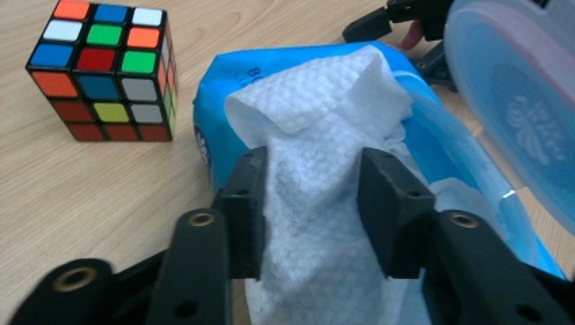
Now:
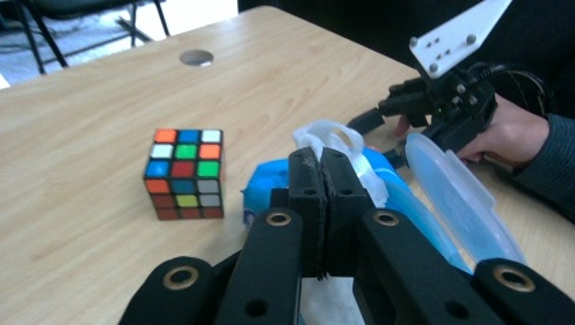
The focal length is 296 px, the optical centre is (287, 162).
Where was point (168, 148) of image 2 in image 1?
[76, 27]
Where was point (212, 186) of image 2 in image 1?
[147, 90]
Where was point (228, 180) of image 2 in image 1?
[181, 93]
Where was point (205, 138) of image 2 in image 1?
[138, 19]
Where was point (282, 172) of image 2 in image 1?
[253, 71]
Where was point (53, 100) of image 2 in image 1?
out of view
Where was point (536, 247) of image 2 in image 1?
hidden
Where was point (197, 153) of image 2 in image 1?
[122, 39]
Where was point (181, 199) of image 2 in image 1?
[101, 110]
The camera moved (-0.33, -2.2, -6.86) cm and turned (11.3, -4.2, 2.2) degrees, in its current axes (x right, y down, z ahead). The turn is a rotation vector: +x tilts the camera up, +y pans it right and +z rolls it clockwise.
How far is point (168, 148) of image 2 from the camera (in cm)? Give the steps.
In image 1: (76, 27)
Lens distortion: small
With the camera's turn undone = (76, 27) rotated by (-11.3, 4.2, -2.2) degrees = (115, 104)
Shift in x = 115 - 168 = -53 px
Pixels from centre = 115 - 287 = -172 px
Depth = (focal length * move right - pixels from centre * move ahead) / shift = (296 * (-0.33) - (-172) * (-6.86)) / (-53) = (-97.68 - 1179.92) / (-53) = -1277.6 / (-53) = 24.1 cm
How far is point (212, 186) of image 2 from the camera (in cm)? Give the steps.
In image 1: (147, 90)
Lens distortion: small
With the camera's turn undone = (147, 90) rotated by (-11.3, 4.2, -2.2) degrees = (174, 156)
Shift in x = 174 - 212 = -38 px
Pixels from centre = 174 - 287 = -113 px
Depth = (focal length * move right - pixels from centre * move ahead) / shift = (296 * (-0.33) - (-113) * (-6.86)) / (-38) = (-97.68 - 775.18) / (-38) = -872.86 / (-38) = 23.0 cm
